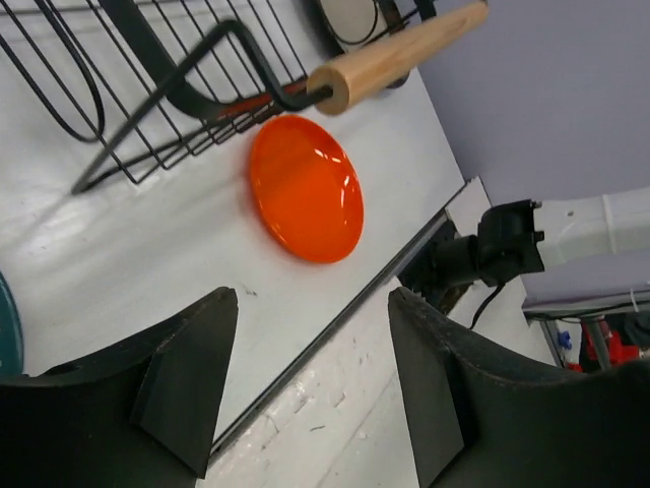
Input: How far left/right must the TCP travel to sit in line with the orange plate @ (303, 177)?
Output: Measured sideways from the fingers, the position of the orange plate is 0.7 inches left.
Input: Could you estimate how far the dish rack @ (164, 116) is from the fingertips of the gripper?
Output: The dish rack is located 8.8 inches from the end effector's fingertips.
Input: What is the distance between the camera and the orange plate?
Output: The orange plate is at a depth of 15.8 inches.
